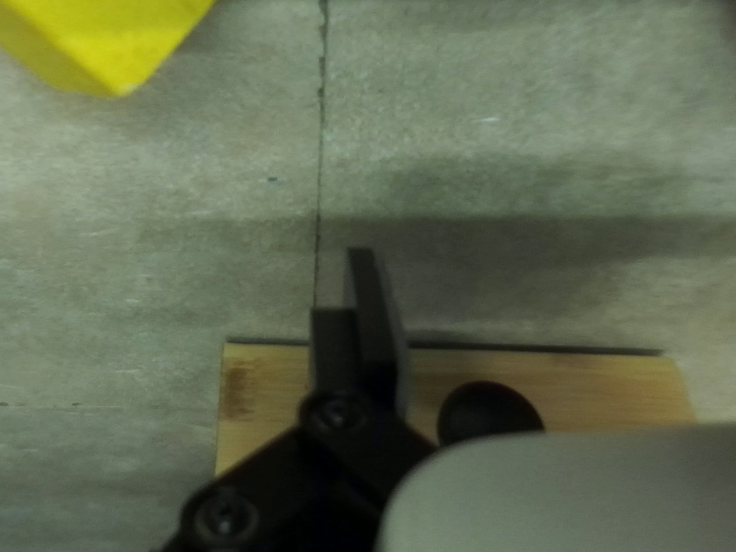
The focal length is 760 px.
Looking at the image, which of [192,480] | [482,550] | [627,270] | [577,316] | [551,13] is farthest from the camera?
[192,480]

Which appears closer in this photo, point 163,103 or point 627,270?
point 163,103

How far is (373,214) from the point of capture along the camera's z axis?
20.0 cm

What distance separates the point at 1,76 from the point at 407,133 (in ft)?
0.295

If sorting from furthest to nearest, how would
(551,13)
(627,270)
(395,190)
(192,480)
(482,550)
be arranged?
(192,480), (627,270), (395,190), (551,13), (482,550)

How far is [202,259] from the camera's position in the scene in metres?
0.213

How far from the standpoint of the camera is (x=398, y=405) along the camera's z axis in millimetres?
116

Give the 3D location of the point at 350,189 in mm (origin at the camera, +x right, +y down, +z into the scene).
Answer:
(-5, -22, 191)

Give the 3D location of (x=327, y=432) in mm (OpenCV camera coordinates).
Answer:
(-6, 21, 103)

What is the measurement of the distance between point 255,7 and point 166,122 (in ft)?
0.123

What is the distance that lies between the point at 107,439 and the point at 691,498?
0.297 meters

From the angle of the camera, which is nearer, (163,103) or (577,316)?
(163,103)

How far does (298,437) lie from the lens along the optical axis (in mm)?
107

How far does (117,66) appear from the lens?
0.340ft

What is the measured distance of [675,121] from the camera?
17.8 centimetres

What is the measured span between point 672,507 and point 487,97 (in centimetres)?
10.9

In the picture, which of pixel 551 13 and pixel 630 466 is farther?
pixel 551 13

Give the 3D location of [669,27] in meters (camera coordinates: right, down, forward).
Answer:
(0.059, -0.049, 0.155)

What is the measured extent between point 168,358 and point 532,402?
0.125m

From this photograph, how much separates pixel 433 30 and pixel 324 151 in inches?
1.62

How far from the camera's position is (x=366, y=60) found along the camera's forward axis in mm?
156

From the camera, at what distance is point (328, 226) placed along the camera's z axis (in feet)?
0.667

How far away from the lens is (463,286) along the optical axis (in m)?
0.234
